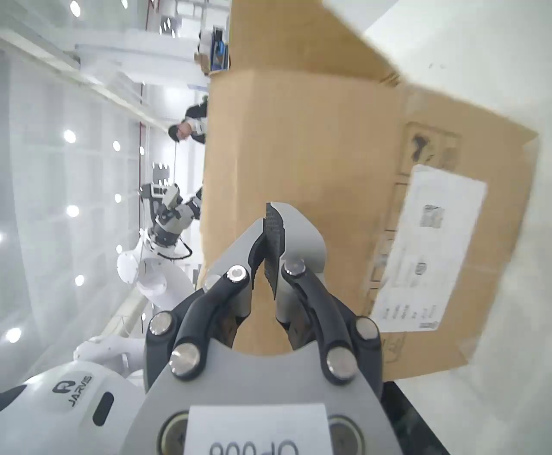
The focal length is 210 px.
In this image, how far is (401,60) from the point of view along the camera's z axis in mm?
306

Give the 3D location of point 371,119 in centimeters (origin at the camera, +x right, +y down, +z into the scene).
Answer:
(6.3, -6.1, 12.9)

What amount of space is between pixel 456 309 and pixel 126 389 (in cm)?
56.1

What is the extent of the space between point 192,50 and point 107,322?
6.894 m

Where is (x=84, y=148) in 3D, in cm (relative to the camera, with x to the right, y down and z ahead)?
(-423.5, -152.7, 449.0)

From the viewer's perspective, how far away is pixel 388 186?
0.455 ft

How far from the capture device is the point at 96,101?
15.534 ft

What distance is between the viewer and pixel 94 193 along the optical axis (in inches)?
188.97

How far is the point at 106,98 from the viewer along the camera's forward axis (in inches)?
192.21

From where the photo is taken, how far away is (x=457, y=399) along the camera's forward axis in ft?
0.638

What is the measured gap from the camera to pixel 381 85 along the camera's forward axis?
0.125 m

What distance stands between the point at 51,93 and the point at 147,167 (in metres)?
3.166

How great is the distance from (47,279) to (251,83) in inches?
219.99

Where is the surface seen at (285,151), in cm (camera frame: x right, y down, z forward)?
(0.9, -4.1, 13.1)

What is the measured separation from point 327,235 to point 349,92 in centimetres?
9.0

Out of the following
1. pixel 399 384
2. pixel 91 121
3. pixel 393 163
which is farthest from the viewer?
pixel 91 121

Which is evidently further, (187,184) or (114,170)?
(187,184)

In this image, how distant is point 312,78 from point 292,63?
2.7cm

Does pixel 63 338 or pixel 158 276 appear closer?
pixel 158 276

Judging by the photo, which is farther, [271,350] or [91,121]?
[91,121]

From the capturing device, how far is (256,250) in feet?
0.337

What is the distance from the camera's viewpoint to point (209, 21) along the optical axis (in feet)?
14.583

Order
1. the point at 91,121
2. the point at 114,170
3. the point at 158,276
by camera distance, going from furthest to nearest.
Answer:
the point at 114,170 > the point at 91,121 > the point at 158,276
